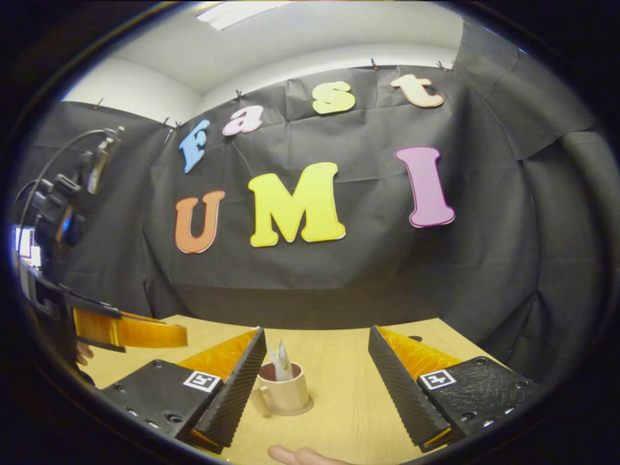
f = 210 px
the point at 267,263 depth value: 731 millimeters
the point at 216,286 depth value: 753 millimeters
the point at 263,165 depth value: 814 millimeters
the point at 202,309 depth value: 751 millimeters
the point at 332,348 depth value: 500 millimeters
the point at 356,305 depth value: 622 millimeters
